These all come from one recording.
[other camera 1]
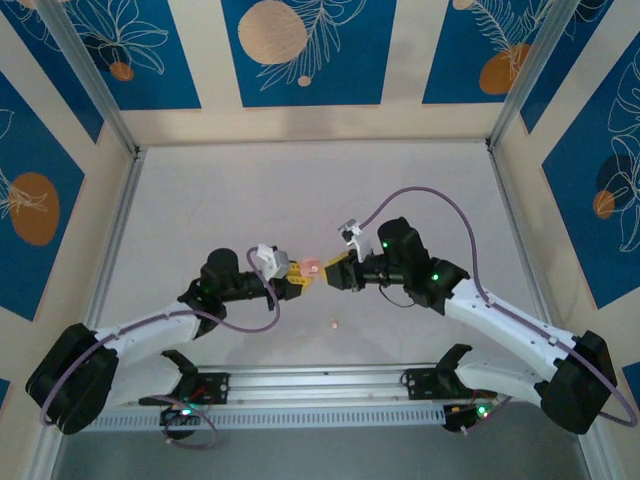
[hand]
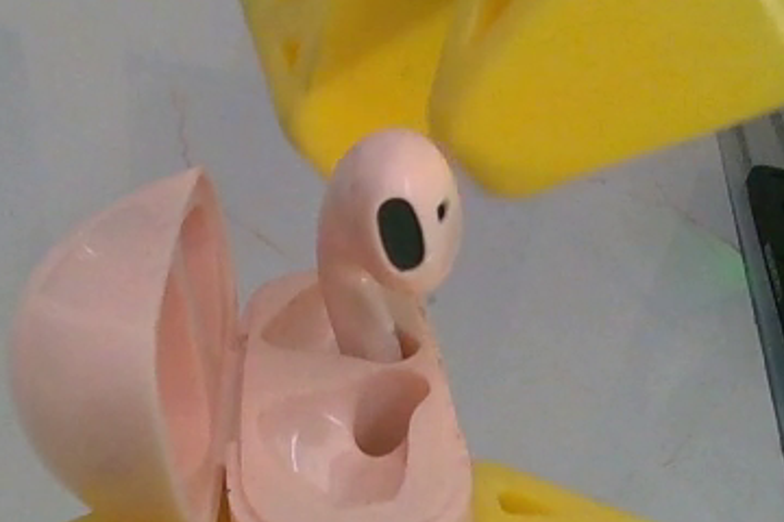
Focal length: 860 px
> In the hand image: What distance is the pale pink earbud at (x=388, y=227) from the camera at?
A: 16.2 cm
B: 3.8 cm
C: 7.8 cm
C
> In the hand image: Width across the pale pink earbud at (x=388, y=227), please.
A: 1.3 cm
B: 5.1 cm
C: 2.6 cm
A
